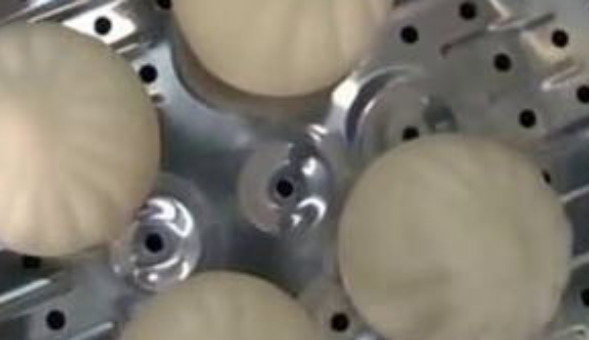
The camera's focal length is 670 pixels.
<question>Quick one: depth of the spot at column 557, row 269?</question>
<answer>Roughly 212 mm.</answer>
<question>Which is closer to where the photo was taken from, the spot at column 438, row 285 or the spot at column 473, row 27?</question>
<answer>The spot at column 438, row 285.</answer>
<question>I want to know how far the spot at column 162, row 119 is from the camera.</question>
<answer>Roughly 240 mm.</answer>
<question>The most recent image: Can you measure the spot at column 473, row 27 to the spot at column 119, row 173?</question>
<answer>Roughly 142 mm.</answer>
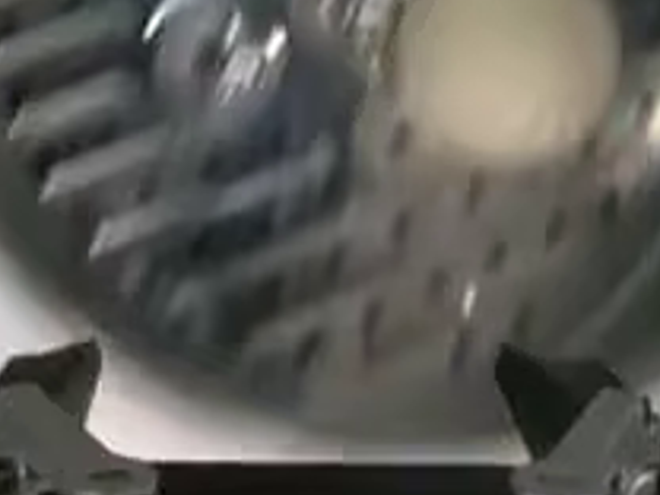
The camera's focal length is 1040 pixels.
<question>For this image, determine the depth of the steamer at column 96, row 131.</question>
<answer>Roughly 340 mm.</answer>
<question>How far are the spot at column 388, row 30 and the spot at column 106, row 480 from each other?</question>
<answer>Roughly 234 mm.</answer>
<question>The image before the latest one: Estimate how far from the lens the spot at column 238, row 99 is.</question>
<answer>Roughly 244 mm.</answer>
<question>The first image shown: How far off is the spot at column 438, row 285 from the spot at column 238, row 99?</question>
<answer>Roughly 95 mm.</answer>
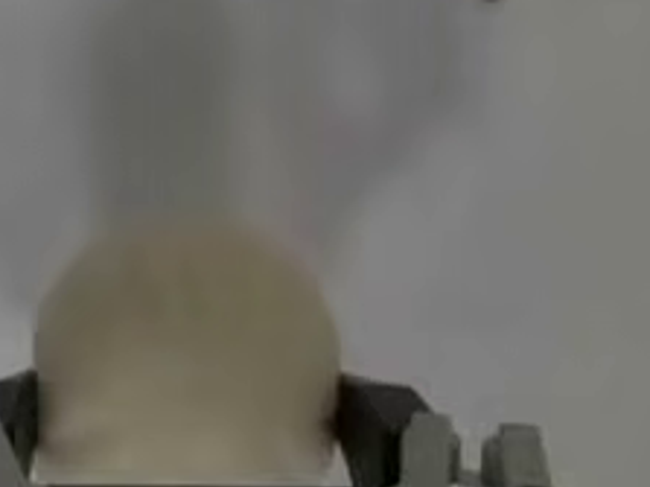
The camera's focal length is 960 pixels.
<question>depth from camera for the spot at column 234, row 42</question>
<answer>Roughly 287 mm.</answer>
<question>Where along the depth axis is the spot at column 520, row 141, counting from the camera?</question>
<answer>Roughly 320 mm.</answer>
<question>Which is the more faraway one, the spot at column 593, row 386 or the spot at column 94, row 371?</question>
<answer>The spot at column 593, row 386.</answer>
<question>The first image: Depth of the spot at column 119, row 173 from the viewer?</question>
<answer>Roughly 202 mm.</answer>
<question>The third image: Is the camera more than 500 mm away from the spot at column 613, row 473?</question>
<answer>Nope.</answer>
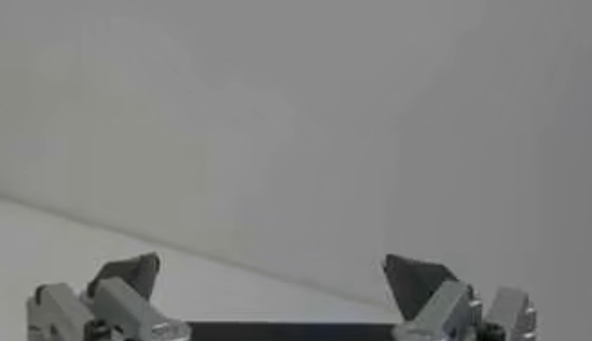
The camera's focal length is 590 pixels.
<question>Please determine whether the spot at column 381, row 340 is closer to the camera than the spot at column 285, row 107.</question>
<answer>Yep.</answer>
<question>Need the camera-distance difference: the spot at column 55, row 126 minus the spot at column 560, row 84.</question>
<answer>Roughly 86 mm.</answer>
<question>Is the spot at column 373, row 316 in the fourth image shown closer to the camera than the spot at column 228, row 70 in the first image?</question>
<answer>Nope.</answer>
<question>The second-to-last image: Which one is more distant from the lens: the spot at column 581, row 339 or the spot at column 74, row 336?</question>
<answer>The spot at column 581, row 339.</answer>
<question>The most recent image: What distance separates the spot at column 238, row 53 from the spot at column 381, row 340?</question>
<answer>Roughly 352 mm.</answer>
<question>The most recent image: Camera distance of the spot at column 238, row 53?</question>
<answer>Roughly 482 mm.</answer>
